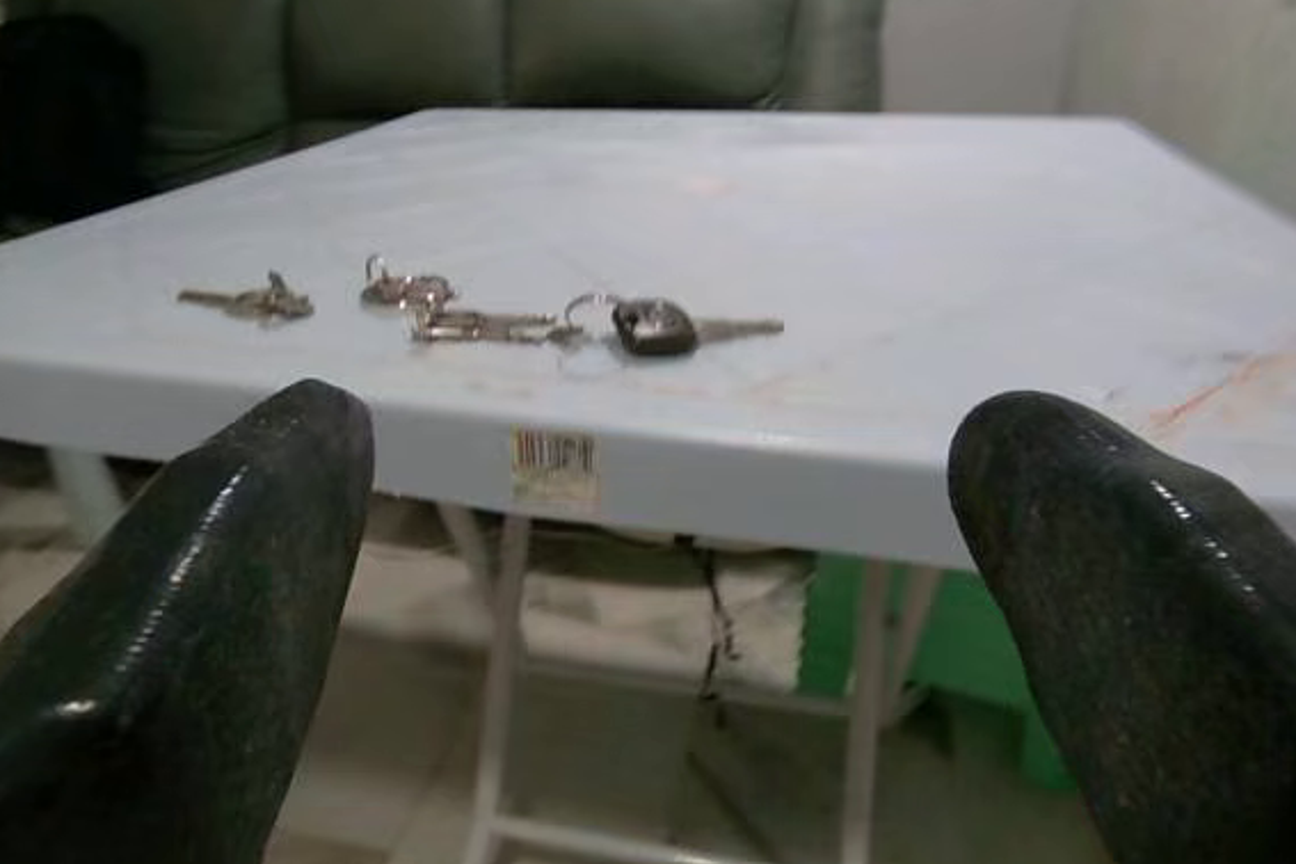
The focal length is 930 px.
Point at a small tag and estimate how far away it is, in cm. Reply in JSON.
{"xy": [552, 465], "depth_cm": 34.9}
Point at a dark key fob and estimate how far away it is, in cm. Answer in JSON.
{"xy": [654, 328], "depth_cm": 40.1}
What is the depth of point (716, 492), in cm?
33.6
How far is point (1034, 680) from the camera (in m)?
0.086
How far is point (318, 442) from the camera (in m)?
0.089
